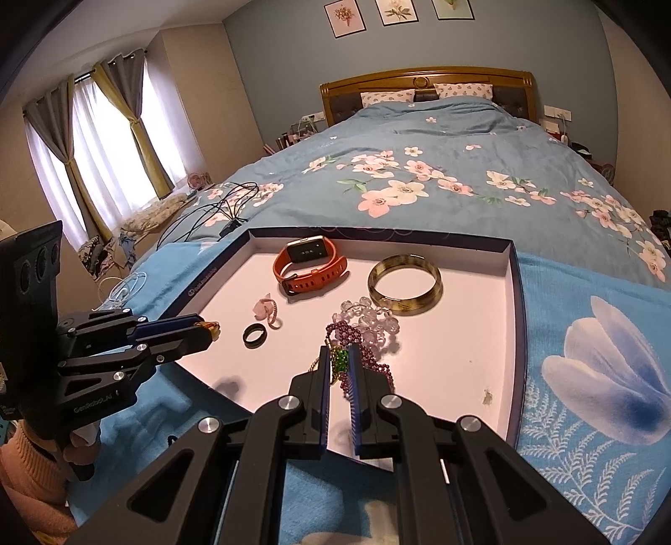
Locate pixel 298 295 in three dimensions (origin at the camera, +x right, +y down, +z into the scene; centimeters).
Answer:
(-3.6, 0.5, 23.7)

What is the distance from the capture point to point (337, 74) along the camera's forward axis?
1.691 metres

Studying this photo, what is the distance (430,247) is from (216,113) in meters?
2.764

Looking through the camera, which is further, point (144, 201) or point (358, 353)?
point (144, 201)

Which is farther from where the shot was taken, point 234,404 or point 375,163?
point 375,163

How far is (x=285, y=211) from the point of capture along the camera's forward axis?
528 millimetres

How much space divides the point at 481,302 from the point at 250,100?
10.239 ft

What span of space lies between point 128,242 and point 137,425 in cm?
210.9

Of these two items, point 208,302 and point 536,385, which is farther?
point 208,302

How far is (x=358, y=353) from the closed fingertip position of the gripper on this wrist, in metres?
0.020

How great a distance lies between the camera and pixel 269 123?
92.03 inches

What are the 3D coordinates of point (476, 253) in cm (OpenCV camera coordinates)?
(12.0, -3.2, 19.8)

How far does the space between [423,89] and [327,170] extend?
160.6 centimetres

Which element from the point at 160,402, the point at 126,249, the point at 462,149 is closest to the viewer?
the point at 160,402

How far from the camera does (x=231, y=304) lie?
0.253 meters

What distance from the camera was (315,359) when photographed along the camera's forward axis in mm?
180

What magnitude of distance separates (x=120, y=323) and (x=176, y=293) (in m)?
0.175

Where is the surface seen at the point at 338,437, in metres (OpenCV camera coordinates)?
(0.001, 0.087, 0.135)

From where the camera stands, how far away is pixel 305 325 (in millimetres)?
207

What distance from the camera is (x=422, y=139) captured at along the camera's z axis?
816 mm

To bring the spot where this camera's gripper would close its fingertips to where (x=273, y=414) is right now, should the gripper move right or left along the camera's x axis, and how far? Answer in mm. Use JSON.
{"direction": "left", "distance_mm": 21}

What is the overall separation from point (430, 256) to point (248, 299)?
0.181 m

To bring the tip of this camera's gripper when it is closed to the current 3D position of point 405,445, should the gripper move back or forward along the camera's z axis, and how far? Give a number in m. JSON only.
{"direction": "back", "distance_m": 0.069}

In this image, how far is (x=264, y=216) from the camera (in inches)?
21.52

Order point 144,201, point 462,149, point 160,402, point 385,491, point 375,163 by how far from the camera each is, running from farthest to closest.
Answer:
1. point 144,201
2. point 462,149
3. point 375,163
4. point 160,402
5. point 385,491

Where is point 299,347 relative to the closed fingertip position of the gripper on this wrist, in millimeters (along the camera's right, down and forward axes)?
(-30, 7, 64)

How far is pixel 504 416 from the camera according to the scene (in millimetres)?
110
